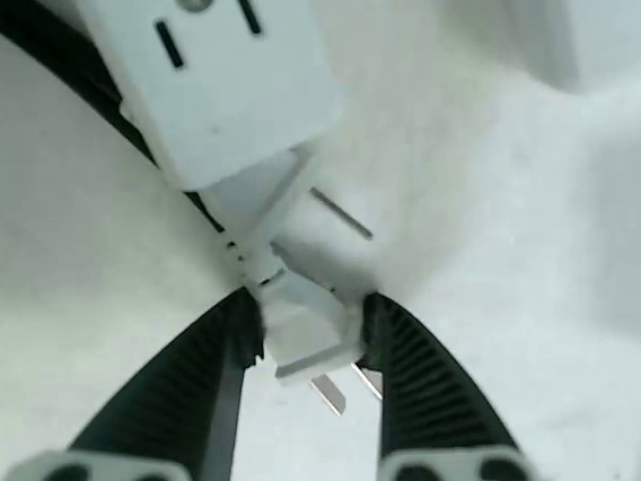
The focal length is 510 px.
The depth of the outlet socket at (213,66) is 6.7 cm.
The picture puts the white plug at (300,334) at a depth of 11.5 cm.
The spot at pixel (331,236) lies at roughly 10.8 cm from the camera.
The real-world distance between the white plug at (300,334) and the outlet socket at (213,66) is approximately 6.6 cm.
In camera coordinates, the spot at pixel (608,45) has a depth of 8.7 cm.
